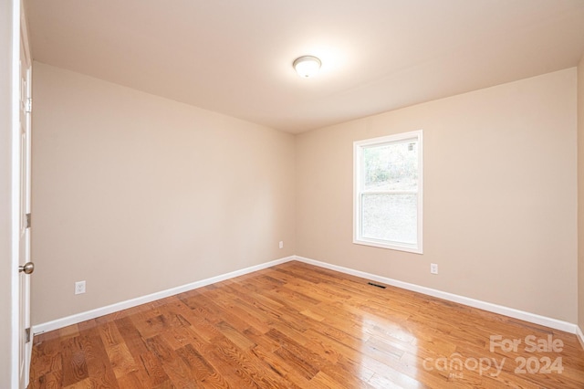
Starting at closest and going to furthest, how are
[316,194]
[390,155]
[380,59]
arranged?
[380,59] → [390,155] → [316,194]

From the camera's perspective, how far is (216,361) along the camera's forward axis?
76.7 inches

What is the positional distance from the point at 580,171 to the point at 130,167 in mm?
4443

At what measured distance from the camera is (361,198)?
13.1 ft

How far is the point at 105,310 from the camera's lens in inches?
104

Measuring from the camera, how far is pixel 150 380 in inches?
68.7

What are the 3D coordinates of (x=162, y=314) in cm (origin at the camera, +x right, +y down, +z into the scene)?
(-138, 129, 268)

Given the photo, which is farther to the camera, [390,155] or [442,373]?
[390,155]

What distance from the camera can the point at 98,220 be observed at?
2.62 meters

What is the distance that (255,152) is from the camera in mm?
4191

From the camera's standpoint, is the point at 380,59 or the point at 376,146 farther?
the point at 376,146

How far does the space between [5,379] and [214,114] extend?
10.6 ft

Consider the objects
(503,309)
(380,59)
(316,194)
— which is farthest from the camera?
(316,194)

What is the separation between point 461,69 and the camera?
7.85ft

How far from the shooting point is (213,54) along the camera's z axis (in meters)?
2.17

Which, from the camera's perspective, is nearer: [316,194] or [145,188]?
[145,188]

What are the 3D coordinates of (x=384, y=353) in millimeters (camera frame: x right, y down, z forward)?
(749, 1287, 2023)

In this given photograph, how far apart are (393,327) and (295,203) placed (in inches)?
113

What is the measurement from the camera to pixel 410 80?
263 centimetres

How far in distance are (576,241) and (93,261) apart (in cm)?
471

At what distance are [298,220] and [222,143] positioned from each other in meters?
2.05

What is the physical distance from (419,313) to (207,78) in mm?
3354

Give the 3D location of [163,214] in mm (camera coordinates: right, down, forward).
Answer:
(-1592, 244, 3109)
